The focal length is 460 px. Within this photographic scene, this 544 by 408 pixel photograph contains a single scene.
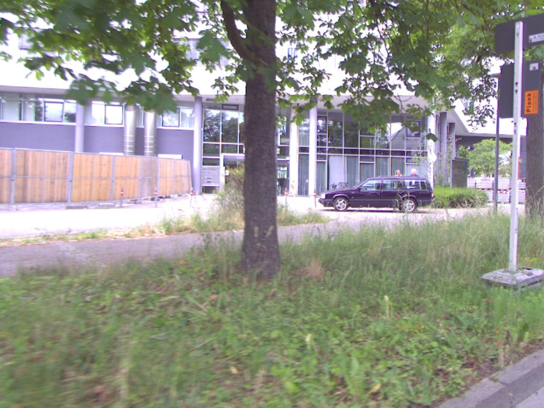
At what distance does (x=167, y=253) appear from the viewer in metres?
8.00

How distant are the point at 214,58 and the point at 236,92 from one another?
1067 inches

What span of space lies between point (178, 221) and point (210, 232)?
503 cm

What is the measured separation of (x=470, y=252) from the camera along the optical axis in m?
6.16

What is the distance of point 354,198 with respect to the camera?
18.6m

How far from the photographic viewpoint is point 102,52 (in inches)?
115

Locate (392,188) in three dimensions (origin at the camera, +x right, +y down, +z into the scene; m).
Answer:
(5.28, -0.66, 19.86)

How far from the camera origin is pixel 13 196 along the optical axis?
1742cm

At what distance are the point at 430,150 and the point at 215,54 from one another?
72.5ft

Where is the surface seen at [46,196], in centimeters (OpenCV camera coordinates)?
(-859, -29, 1820)

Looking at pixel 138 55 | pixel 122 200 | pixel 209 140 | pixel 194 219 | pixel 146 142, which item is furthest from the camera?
pixel 209 140

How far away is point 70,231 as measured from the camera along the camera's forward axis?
37.6 ft

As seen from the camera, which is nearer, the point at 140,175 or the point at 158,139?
the point at 140,175

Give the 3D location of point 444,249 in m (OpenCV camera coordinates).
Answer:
(2.46, 0.62, 6.47)

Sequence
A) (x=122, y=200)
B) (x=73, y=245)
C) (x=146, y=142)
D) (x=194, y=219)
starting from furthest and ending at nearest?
1. (x=146, y=142)
2. (x=122, y=200)
3. (x=194, y=219)
4. (x=73, y=245)

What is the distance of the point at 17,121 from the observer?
30.8 metres

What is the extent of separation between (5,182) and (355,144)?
26888mm

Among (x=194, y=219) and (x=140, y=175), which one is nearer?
(x=194, y=219)

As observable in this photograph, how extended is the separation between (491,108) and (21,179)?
136 ft

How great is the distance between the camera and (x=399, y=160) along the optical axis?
3468 centimetres

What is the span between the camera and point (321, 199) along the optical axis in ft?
62.0

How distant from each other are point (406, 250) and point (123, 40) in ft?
16.3

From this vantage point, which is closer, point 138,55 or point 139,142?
point 138,55
